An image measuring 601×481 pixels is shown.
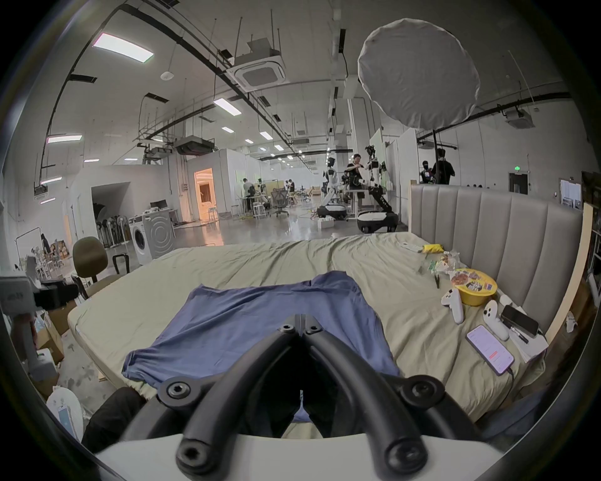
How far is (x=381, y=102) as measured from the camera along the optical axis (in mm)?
926

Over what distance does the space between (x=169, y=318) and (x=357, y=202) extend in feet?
14.063

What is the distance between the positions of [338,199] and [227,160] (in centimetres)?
517.6

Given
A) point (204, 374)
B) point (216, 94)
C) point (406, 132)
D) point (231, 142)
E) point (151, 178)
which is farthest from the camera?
point (231, 142)

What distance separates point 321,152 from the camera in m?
6.971

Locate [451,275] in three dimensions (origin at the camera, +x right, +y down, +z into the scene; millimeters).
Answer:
(525, 121, 466)

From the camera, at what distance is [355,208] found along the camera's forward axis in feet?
13.561

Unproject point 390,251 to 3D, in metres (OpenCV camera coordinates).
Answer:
(0.471, 0.059, 0.861)

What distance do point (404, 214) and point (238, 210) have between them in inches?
245.46

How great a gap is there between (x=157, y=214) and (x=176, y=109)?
20.372 feet

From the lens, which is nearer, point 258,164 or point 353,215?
point 353,215

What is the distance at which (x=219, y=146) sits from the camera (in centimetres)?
699.3

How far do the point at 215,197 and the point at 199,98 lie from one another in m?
4.263

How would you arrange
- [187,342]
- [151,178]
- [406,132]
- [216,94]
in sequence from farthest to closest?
[151,178] → [216,94] → [406,132] → [187,342]

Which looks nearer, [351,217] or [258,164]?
[351,217]

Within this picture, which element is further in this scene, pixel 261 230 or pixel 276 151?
pixel 276 151

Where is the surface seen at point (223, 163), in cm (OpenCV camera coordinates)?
(-329.4, -326.5, 665.6)

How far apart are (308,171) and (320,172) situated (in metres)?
0.531

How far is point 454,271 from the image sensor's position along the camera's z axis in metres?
0.480

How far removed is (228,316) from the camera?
1.604 feet

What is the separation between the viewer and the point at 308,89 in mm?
5339

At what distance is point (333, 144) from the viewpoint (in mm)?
6882

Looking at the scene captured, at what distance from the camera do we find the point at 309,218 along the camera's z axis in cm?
510.2
